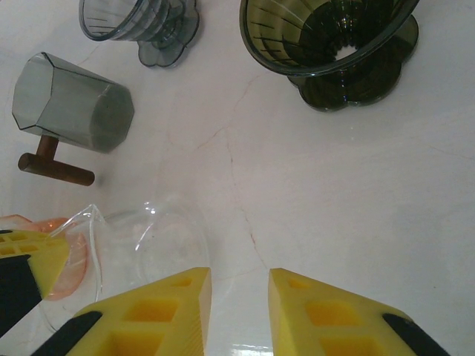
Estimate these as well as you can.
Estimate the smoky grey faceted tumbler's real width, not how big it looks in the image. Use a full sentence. The physical width of the smoky grey faceted tumbler comes out to 82 mm.
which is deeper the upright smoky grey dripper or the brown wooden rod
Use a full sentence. Out of the upright smoky grey dripper and the brown wooden rod, the one further from the camera is the brown wooden rod.
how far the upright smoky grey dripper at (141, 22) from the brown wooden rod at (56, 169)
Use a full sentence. From the upright smoky grey dripper to the brown wooden rod it is 178 mm.
